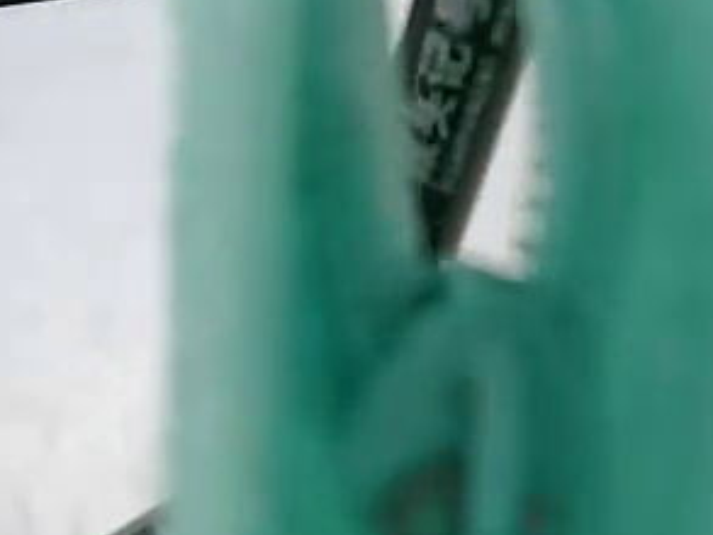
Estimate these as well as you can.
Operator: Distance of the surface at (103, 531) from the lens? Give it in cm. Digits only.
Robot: 26.4
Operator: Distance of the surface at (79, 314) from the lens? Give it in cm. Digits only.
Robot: 31.7
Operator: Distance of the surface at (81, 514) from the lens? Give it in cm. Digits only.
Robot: 26.7
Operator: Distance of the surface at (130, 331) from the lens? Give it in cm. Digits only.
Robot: 31.4
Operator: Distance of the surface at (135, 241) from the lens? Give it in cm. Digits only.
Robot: 34.2
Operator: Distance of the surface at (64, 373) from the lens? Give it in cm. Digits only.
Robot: 30.0
